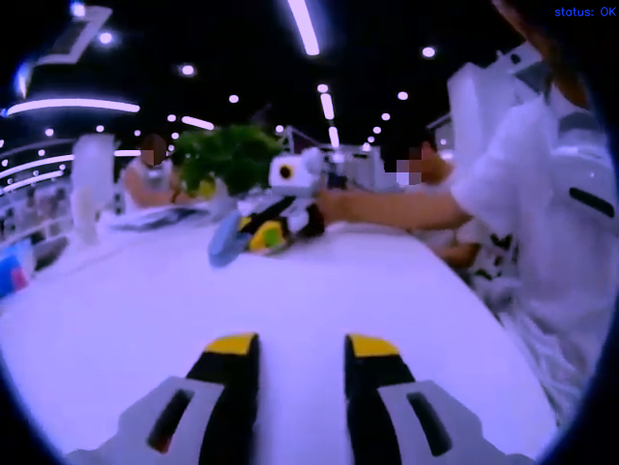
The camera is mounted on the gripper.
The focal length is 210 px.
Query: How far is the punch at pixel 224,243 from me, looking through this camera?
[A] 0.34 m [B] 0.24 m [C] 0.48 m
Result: B
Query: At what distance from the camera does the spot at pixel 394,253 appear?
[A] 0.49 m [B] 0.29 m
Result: B
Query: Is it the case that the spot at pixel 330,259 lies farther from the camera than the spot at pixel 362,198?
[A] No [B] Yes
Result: A
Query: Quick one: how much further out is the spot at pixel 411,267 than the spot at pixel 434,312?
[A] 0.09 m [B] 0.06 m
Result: A
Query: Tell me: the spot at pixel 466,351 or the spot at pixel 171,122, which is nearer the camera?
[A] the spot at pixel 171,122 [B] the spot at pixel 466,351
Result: B
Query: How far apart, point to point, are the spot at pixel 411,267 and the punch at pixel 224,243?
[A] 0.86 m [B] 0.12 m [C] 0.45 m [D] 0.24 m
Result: D
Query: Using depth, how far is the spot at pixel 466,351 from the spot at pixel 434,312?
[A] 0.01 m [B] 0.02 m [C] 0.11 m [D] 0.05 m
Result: D
